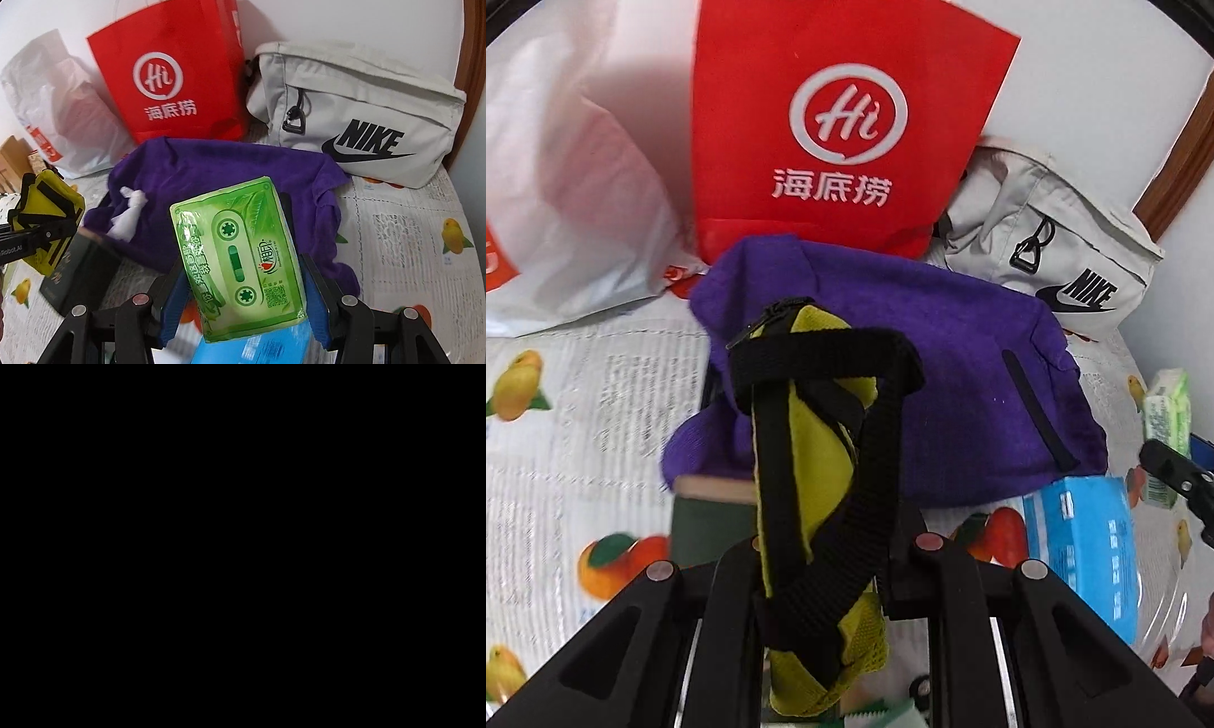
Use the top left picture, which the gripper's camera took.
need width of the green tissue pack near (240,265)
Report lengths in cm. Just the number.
5.2
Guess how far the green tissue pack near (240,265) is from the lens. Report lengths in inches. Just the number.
3.8
